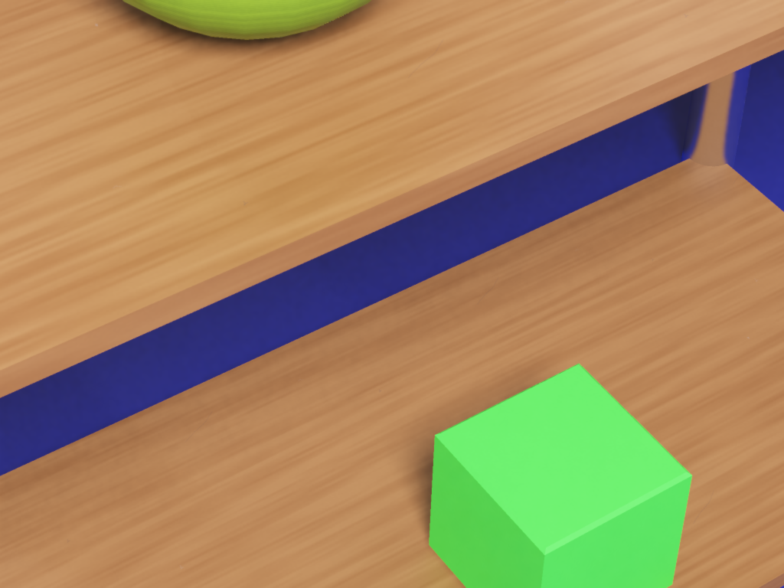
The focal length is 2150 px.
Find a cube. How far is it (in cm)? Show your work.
Location: (556, 493)
Edges: (432, 475), (691, 475)
Size in the image = 691 − 432 = 259 px
True size ≈ 7.0 cm
Depth = focal length × true size / size in the image = 2150 × 7.0 / 259 = 58.1 cm
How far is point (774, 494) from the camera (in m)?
0.627
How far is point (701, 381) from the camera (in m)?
0.658
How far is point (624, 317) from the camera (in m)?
0.677
